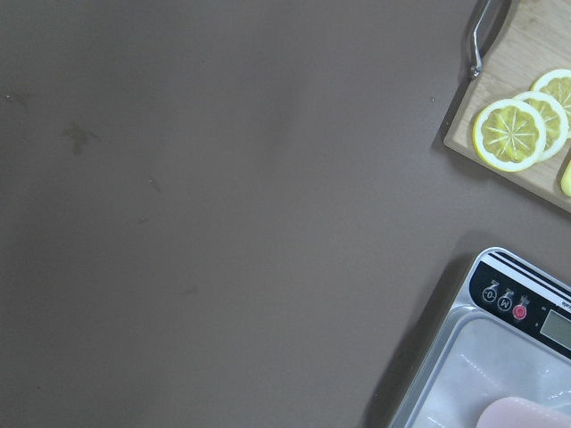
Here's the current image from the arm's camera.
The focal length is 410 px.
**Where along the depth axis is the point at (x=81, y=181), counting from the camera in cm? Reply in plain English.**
Depth: 32.1 cm.

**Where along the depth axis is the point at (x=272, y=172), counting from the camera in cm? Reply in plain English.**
Depth: 33.5 cm.

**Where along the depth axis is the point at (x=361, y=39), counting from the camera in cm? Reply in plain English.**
Depth: 34.5 cm.

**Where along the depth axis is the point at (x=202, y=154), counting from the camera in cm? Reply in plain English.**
Depth: 33.0 cm.

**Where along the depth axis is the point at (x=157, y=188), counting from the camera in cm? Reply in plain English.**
Depth: 32.6 cm.

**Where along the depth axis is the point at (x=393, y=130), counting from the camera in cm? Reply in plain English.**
Depth: 34.6 cm.

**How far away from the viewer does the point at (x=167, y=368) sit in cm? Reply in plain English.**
It's about 32.4 cm away.

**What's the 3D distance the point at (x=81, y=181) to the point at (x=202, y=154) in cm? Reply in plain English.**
I'd say 9.4 cm.

